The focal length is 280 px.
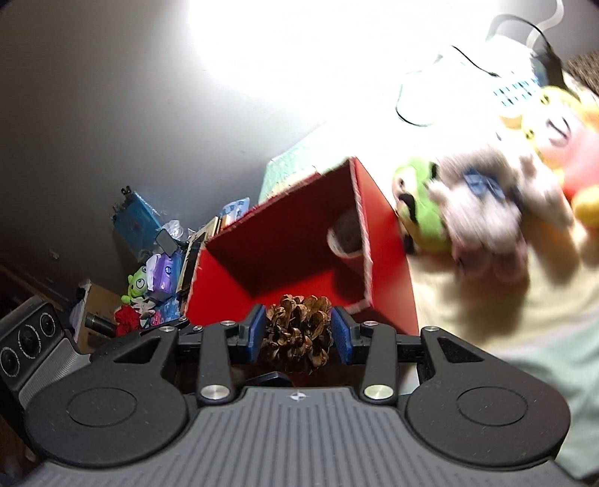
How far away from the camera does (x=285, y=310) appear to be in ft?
0.48

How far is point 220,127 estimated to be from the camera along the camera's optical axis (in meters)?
0.72

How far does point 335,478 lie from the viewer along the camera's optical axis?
3.2 centimetres

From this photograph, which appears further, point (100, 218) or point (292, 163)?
point (100, 218)

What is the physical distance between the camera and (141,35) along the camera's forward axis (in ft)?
1.56

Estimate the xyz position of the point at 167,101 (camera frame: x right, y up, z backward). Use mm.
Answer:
(-371, 393, -641)

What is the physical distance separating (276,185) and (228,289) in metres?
0.32

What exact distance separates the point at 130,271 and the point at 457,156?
1.54 m

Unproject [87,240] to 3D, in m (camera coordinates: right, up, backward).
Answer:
(-1.102, 0.009, -1.129)

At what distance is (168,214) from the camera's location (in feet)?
3.23

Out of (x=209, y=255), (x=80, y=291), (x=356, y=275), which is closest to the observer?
(x=356, y=275)

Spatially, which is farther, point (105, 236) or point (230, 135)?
point (105, 236)

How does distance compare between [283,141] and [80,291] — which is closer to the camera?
[283,141]

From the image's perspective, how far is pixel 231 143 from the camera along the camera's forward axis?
0.76 m

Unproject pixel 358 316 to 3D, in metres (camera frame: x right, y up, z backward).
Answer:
(0.046, -0.059, -0.213)

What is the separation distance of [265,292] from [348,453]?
0.47m

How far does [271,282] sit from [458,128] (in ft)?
1.43

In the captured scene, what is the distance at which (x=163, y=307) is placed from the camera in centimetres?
81.5

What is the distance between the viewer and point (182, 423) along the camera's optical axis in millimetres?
42

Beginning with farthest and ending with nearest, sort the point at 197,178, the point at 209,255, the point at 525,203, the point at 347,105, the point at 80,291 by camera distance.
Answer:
the point at 80,291, the point at 197,178, the point at 347,105, the point at 209,255, the point at 525,203

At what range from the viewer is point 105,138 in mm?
709

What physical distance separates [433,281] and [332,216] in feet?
0.55

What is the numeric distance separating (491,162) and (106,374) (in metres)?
0.29
